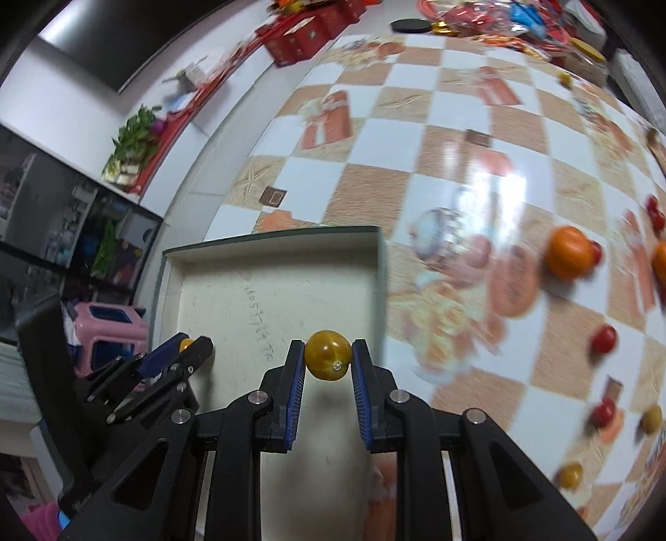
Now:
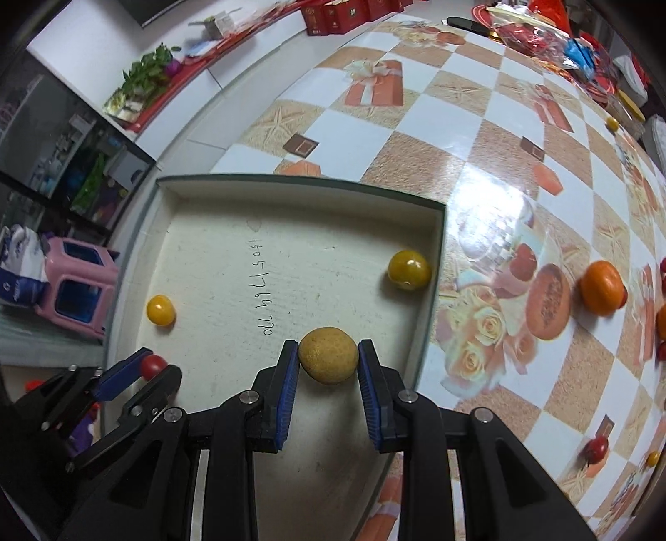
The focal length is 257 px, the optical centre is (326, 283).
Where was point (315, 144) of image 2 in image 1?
[284, 192]
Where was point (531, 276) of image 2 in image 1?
[488, 262]
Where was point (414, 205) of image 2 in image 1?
[357, 232]
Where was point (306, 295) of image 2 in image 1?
[294, 320]
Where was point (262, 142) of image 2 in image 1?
[242, 199]
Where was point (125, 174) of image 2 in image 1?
[136, 235]
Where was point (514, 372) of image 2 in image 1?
[487, 353]
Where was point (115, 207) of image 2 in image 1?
[133, 267]
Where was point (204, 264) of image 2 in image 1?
[215, 309]
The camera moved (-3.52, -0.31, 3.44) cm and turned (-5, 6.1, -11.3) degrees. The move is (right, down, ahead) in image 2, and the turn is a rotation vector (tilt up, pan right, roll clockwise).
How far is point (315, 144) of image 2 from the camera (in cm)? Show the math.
In image 1: (284, 192)
Lens distortion: too large to triangulate
Estimated depth ~ 18.2 cm
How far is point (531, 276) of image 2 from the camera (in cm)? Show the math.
In image 1: (488, 262)
Lens distortion: too large to triangulate
Estimated depth ~ 12.8 cm
